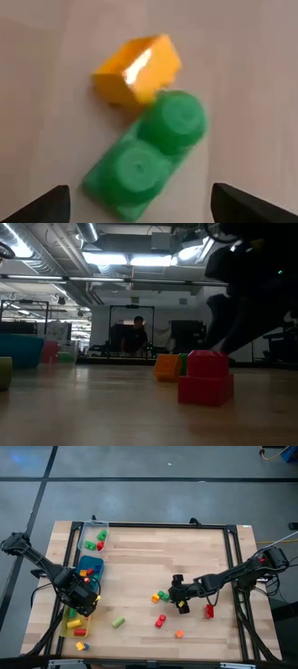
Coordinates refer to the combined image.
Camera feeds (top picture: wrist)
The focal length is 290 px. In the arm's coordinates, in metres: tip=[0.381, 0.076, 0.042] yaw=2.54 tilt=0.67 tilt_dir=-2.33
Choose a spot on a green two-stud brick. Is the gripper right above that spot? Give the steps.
Green two-stud brick: at (142, 157)
Where the gripper would land: (135, 200)
Offset right in the picture ≈ 0.003 m
Offset up in the picture ≈ 0.018 m
Picture right, in the arm's axes = (cos(yaw), sin(yaw)) = (cos(2.54), sin(2.54)) = (-0.824, 0.566)
Picture up, in the arm's axes = (-sin(yaw), cos(yaw)) = (-0.566, -0.824)
Move = offset right × picture right + offset up × picture up = 0.003 × (-0.824, 0.566) + 0.018 × (-0.566, -0.824) = (-0.013, -0.013) m
Target = tip + move = (0.381, 0.076) + (-0.013, -0.013) = (0.368, 0.063) m
Length of the move = √((-0.013)² + (-0.013)²) = 0.018 m
Lined up (within 0.02 m)? 0.018 < 0.02, so yes
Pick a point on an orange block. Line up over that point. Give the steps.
Orange block: at (136, 69)
Where the gripper would land: (135, 200)
Offset right in the picture ≈ 0.001 m
Offset up in the picture ≈ 0.060 m
Picture right, in the arm's axes = (cos(yaw), sin(yaw)) = (cos(2.54), sin(2.54)) = (-0.824, 0.566)
Picture up, in the arm's axes = (-sin(yaw), cos(yaw)) = (-0.566, -0.824)
Move = offset right × picture right + offset up × picture up = 0.001 × (-0.824, 0.566) + 0.060 × (-0.566, -0.824) = (-0.035, -0.049) m
Target = tip + move = (0.381, 0.076) + (-0.035, -0.049) = (0.346, 0.027) m
Length of the move = √((-0.035)² + (-0.049)²) = 0.060 m
Lined up already (within 0.02 m)? 0.060 ≥ 0.02, so no
